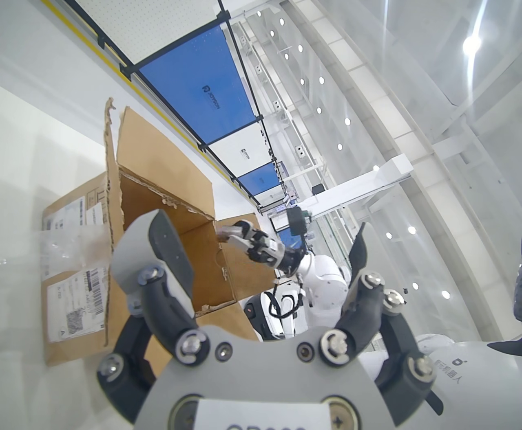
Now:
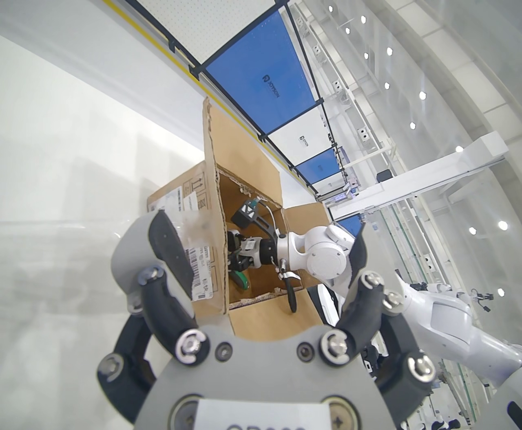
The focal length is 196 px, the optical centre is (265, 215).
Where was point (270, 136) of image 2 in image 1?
[210, 146]
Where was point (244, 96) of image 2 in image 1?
[184, 104]
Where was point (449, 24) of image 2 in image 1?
[372, 59]
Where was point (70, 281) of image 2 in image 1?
out of view
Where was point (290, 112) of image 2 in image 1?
[231, 125]
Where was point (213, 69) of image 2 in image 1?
[148, 71]
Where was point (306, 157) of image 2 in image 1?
[247, 169]
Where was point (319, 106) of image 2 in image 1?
[259, 121]
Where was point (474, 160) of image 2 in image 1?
[387, 177]
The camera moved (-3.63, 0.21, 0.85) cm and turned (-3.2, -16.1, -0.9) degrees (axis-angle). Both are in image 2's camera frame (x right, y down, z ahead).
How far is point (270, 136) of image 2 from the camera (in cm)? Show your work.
In image 1: (210, 146)
Lens distortion: small
Without the rotation = (210, 146) rotated by (3.2, 16.1, 0.9) degrees = (267, 136)
Parallax in x = 267 − 270 = -3 px, too small to triangulate
Depth ≈ 322.6 cm
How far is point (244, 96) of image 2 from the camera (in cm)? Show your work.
In image 1: (184, 104)
Lens distortion: small
Without the rotation = (184, 104) rotated by (3.2, 16.1, 0.9) degrees = (243, 97)
Parallax in x = 243 − 244 = -1 px, too small to triangulate
Depth ≈ 249.4 cm
